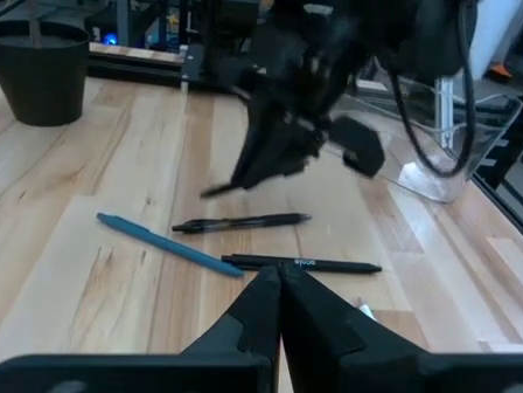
L/R offset to the black pen at (197, 226) from the tips (inches)? Answer in a sentence. Taken left-right from the claw, the black pen at (197, 226) is located 2.1 inches to the left.
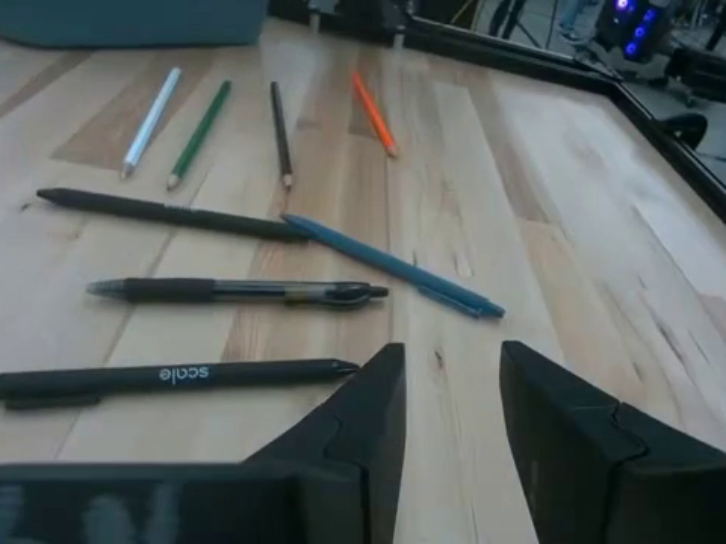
L/R offset to the matte black pen at (138, 289) from the tips (inches)? Answer in a sentence. Taken left-right from the claw, the matte black pen at (138, 289) is located 5.3 inches to the left.
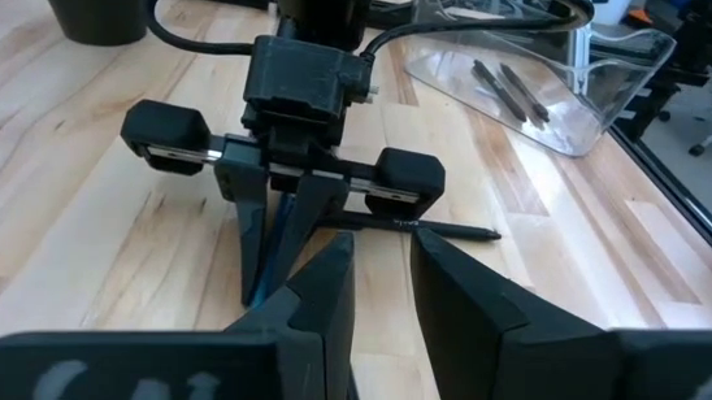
L/R offset to the black pen at (347, 221) from the tips (inches)? Answer in a sentence. Taken left-right from the claw, the black pen at (347, 221) is located 0.3 inches to the left.
